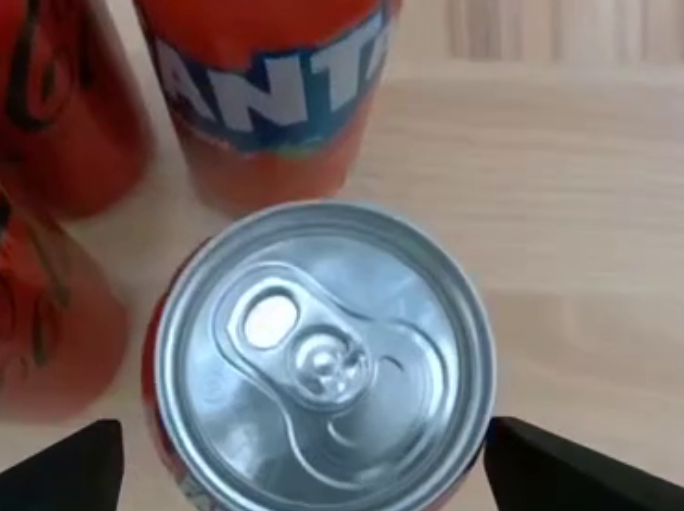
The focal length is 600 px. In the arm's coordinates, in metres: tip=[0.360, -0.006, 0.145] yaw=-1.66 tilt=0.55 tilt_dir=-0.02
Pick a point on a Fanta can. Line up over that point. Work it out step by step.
Fanta can: pixel (319, 371)
Going straight down, the gripper lands at: (312, 439)
Offset right in the picture ≈ 0.000 m
Offset up in the picture ≈ 0.010 m
Picture right, in the arm's axes = (cos(yaw), sin(yaw)) = (cos(-1.66), sin(-1.66)) = (-0.089, -0.996)
Picture up, in the arm's axes = (-sin(yaw), cos(yaw)) = (0.996, -0.089)
Move = offset right · picture right + offset up · picture up = 0.000 · (-0.089, -0.996) + 0.010 · (0.996, -0.089) = (0.010, -0.001) m
Target = tip + move = (0.360, -0.006) + (0.010, -0.001) = (0.370, -0.007) m
Distance to move = √(0.010² + (-0.001)²) = 0.010 m
Lined up to begin with (within 0.02 m)? 0.010 < 0.02, so yes
